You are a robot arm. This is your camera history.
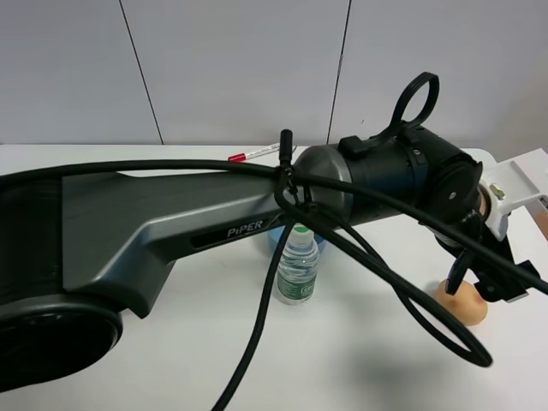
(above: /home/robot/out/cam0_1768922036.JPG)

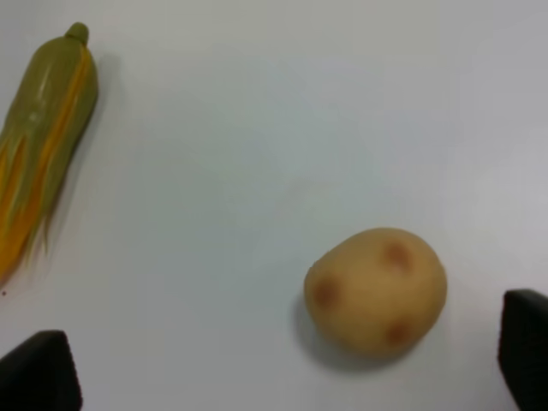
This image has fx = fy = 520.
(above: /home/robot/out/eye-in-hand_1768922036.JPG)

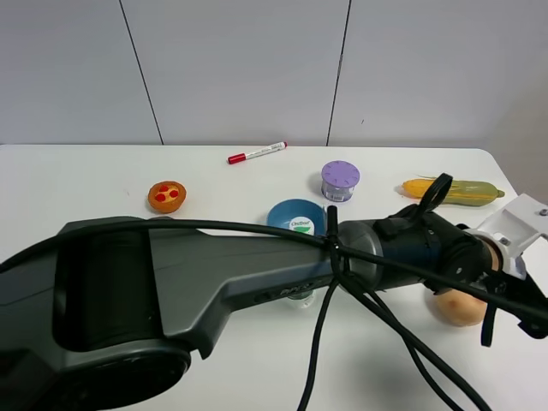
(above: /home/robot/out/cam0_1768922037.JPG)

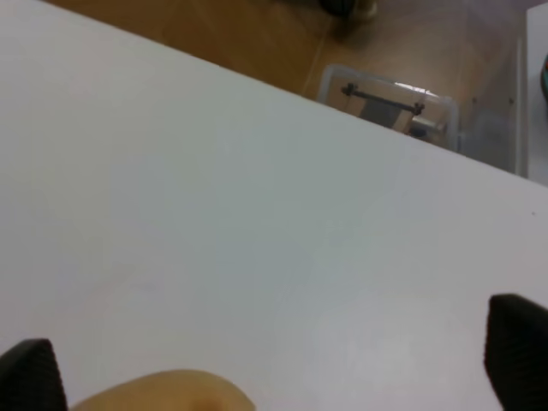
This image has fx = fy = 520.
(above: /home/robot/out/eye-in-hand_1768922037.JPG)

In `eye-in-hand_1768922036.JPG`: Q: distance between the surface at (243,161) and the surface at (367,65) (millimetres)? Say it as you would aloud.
one hundred one millimetres

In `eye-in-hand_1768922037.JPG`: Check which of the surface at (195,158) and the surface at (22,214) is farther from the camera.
the surface at (195,158)

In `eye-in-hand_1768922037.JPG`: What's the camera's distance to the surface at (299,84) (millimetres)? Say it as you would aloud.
one thousand three hundred five millimetres

